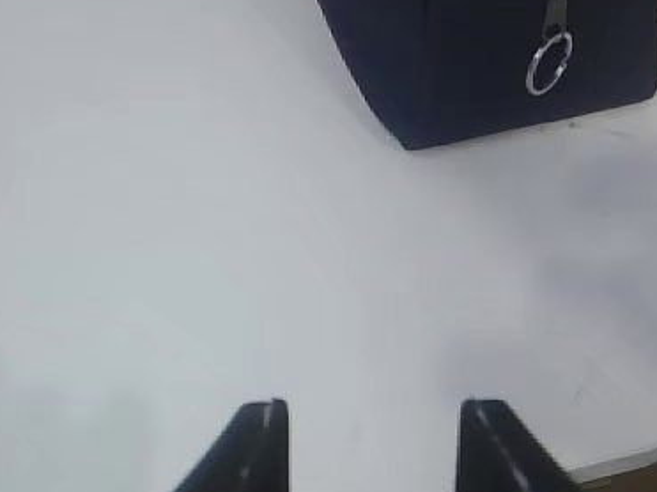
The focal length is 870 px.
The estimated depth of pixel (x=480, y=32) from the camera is 37.6 centimetres.
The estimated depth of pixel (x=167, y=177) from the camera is 45.4 centimetres.
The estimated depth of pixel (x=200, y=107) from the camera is 48.2 centimetres.
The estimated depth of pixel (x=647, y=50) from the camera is 41.3 centimetres.
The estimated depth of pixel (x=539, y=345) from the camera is 37.6 centimetres.
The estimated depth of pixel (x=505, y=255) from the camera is 40.4 centimetres.
